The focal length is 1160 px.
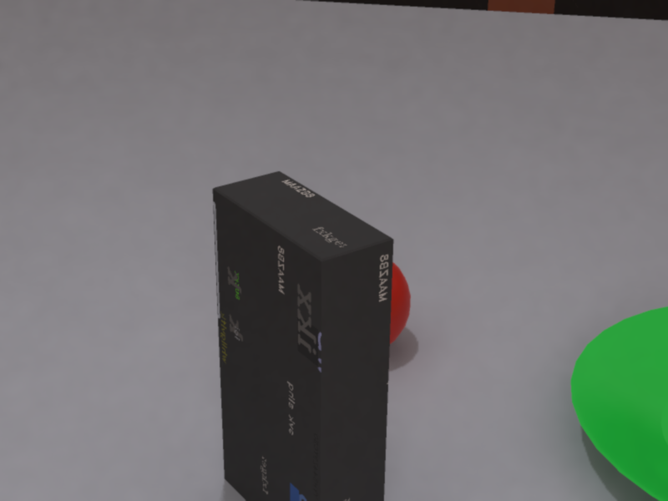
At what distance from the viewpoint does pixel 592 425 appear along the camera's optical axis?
2.054ft

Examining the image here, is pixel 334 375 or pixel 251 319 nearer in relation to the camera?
pixel 334 375

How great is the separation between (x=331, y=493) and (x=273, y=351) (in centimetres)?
7.1

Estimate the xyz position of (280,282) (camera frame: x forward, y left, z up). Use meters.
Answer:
(0.509, 0.024, -0.014)

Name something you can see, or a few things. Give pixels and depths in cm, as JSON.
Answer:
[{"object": "box", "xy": [301, 343], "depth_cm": 50.8}]

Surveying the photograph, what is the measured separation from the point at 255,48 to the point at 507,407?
74.0 cm

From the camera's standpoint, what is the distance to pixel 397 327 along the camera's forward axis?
0.709 m

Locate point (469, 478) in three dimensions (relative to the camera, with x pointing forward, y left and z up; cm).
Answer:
(61.9, -7.3, -12.2)

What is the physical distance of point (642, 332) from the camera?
72.0cm

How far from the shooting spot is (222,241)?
546 millimetres

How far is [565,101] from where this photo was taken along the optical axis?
3.825 feet

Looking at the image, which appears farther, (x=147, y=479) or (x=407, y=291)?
(x=407, y=291)

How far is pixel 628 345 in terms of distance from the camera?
708 mm

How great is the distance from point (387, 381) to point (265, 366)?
59mm

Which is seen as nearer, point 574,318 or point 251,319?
point 251,319

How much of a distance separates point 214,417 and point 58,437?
0.088 m

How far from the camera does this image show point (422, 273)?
32.68 inches

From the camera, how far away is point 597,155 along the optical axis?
103.6 cm
